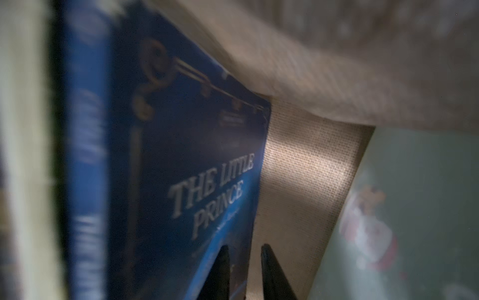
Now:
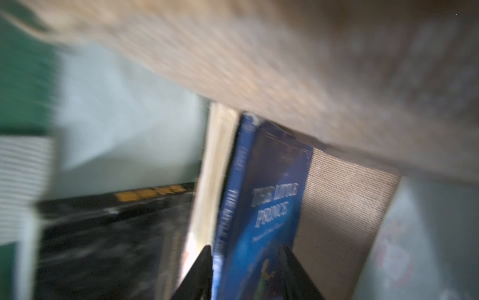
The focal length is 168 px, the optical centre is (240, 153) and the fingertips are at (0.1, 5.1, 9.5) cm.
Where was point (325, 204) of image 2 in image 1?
[288, 174]
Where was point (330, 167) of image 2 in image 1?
[293, 127]
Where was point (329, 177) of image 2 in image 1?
[292, 140]
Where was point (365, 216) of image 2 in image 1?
[332, 182]
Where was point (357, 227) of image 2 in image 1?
[323, 195]
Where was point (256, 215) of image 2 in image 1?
[189, 223]
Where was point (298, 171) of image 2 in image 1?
[252, 137]
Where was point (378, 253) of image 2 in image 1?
[348, 225]
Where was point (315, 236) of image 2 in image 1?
[278, 211]
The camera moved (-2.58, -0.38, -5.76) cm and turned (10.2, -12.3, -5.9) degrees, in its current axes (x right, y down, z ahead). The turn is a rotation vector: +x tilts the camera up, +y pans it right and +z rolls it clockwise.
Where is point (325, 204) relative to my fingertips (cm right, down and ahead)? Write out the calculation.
Same point in image 1: (288, 174)
Lens distortion: small, but non-square pixels can throw off triangulation
Estimated depth ~ 20.5 cm
Right of the camera ~ 10.4 cm
Down from the camera ~ 5.8 cm
Offset = (right, down, depth) - fingertips = (10.4, 5.8, 20.5) - (0.1, 5.1, 9.5) = (10.3, 0.7, 11.0) cm
Between the fingers? no
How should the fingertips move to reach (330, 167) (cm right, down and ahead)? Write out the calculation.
Same point in image 1: (293, 127)
Lens distortion: small
Corrected for the turn = (293, 127) rotated by (-10.2, 12.3, 5.9) degrees = (337, 164)
Parallax in x = 337 - 330 = 7 px, too small to triangulate
Estimated depth ~ 20.4 cm
Right of the camera ~ 11.0 cm
Down from the camera ~ 1.5 cm
Offset = (right, down, depth) - fingertips = (11.0, 1.5, 20.4) - (0.1, 5.1, 9.5) = (10.9, -3.6, 10.9) cm
Between the fingers? no
